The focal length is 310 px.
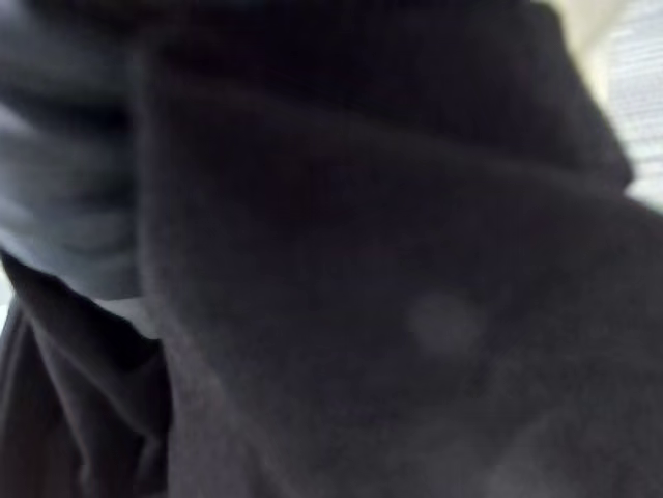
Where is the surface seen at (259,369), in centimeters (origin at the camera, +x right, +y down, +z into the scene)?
(-1.0, 1.8, 5.2)

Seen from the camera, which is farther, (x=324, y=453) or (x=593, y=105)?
(x=593, y=105)

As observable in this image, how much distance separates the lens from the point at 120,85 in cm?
4.3

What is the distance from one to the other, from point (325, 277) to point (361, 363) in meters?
0.01

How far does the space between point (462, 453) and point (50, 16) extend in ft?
0.28

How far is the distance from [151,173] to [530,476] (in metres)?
0.08

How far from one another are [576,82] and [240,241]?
8.0 centimetres

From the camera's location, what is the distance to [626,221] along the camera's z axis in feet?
0.19

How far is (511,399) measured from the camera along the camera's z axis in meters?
0.06

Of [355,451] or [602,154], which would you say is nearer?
[355,451]

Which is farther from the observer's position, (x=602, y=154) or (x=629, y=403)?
(x=602, y=154)

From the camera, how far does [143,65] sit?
42 mm

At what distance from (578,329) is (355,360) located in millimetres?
41

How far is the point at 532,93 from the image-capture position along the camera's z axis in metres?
0.06

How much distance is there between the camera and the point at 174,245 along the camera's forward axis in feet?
0.17

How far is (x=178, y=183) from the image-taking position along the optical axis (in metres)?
0.05

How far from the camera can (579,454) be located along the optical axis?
0.175 feet

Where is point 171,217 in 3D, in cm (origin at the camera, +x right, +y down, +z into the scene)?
(-2.4, -0.7, 5.0)

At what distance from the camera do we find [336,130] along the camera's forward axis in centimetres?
5.2

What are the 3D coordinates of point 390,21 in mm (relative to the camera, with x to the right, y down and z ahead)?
(10, -37, 48)

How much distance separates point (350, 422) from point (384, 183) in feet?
0.13
